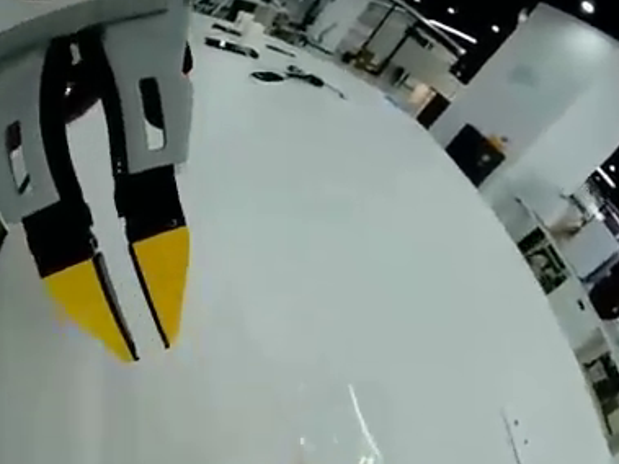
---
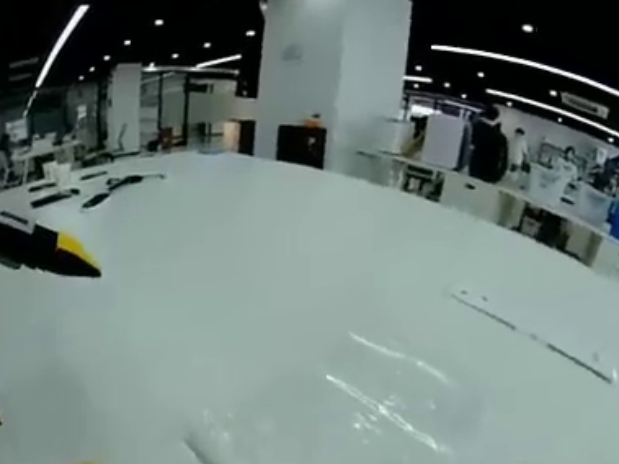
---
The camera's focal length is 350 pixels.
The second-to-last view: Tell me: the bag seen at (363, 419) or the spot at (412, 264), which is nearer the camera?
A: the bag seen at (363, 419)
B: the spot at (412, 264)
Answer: A
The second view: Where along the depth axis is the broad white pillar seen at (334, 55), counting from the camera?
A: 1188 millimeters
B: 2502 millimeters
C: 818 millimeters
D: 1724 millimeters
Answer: B
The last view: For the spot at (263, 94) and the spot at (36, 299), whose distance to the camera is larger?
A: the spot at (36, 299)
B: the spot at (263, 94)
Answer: B
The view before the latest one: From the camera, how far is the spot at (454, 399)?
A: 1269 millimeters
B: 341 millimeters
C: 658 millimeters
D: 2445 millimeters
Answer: B
